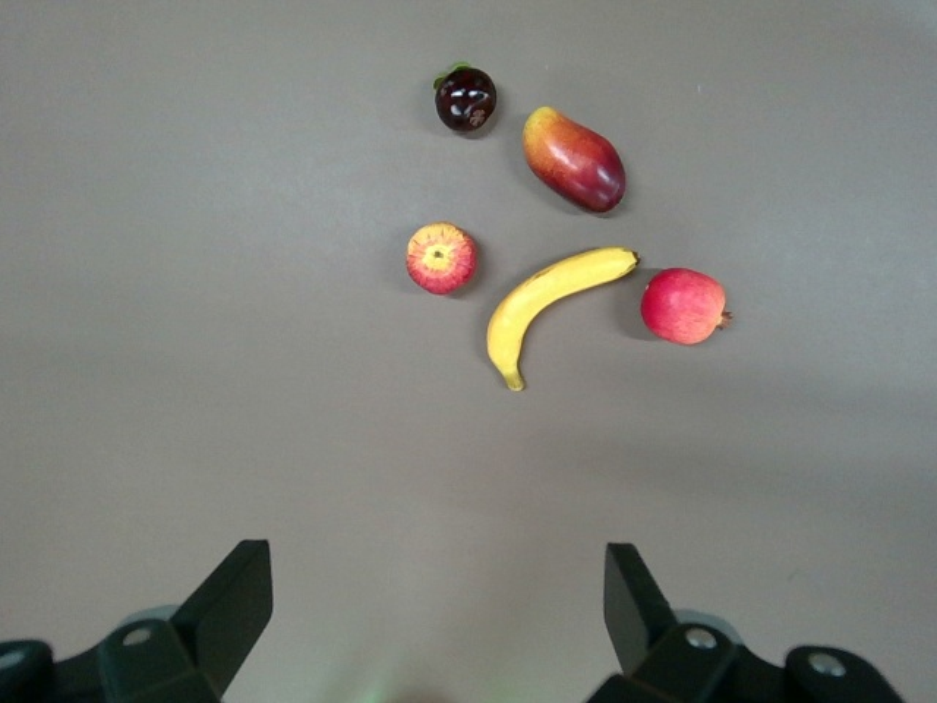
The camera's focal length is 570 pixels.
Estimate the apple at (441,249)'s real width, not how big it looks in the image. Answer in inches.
I'd estimate 2.8 inches.
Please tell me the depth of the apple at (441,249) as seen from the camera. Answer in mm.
Estimated at 554 millimetres.
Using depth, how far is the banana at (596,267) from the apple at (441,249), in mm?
approx 156 millimetres
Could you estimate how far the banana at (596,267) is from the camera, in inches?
Close to 22.4 inches.
